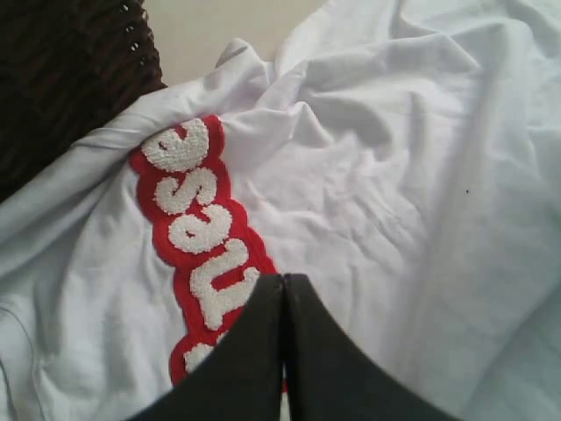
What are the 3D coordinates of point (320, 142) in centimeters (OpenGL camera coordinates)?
(3.1, 3.6, -31.9)

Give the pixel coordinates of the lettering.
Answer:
(198, 224)

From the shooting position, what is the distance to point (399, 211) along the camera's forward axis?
0.294 m

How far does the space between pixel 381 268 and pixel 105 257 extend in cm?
17.1

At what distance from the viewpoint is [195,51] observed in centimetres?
38.2

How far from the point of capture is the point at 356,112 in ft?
1.074

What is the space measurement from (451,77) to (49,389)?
1.156 ft

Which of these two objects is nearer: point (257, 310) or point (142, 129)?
point (257, 310)

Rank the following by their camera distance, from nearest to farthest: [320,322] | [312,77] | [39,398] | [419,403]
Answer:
[419,403] < [320,322] < [39,398] < [312,77]

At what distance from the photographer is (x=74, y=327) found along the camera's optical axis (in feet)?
0.808

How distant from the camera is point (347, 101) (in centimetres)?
32.9

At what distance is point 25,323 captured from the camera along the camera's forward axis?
9.82 inches

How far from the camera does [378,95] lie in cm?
33.7

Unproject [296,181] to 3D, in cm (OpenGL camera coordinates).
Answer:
(1.3, 0.6, -30.5)

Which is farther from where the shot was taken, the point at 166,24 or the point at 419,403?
the point at 166,24

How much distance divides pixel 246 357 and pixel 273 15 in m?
0.396

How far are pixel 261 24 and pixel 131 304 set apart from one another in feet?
0.929

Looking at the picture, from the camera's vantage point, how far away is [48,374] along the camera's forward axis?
23.5 cm
